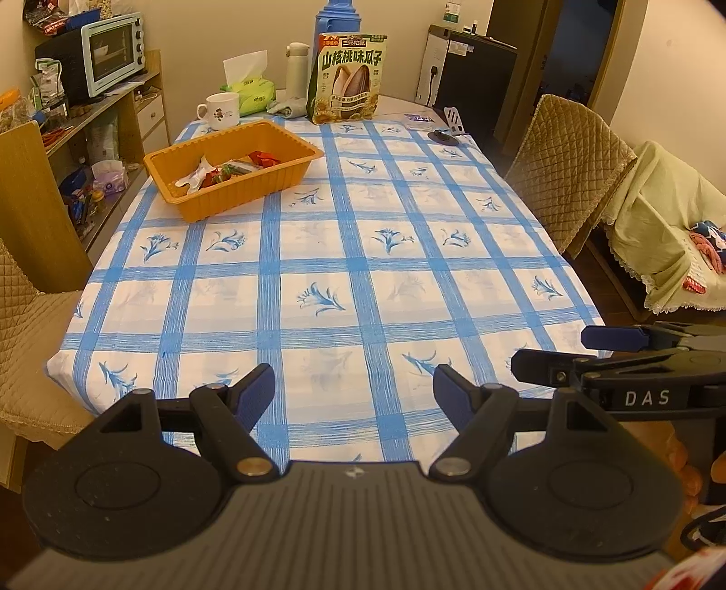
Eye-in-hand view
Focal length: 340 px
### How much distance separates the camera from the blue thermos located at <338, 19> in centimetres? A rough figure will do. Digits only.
68

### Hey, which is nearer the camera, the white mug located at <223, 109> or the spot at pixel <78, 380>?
spot at pixel <78, 380>

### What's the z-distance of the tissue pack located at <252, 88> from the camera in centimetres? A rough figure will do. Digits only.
78

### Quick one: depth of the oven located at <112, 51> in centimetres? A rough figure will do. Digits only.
83

